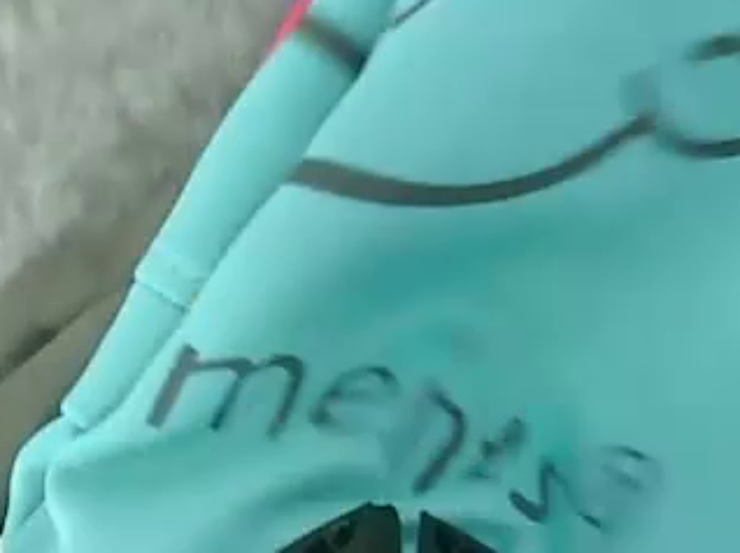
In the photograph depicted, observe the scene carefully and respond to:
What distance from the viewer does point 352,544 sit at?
121 mm

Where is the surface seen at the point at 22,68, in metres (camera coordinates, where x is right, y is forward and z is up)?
(-0.065, 0.210, 0.039)

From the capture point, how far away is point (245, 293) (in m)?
0.135

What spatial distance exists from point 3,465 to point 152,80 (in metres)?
0.083

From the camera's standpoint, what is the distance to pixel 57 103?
0.210 metres

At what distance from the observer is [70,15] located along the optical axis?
208 mm

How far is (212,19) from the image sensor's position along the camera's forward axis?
0.207 m

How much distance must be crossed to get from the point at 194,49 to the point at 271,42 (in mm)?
14

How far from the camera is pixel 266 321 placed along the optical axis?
0.135m

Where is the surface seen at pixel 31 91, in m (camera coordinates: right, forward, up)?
(-0.063, 0.210, 0.034)

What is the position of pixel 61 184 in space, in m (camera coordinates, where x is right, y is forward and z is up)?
(-0.059, 0.211, 0.017)

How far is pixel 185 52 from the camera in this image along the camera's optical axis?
0.682 feet

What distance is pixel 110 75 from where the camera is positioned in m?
0.209

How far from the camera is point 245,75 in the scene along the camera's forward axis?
20.8cm
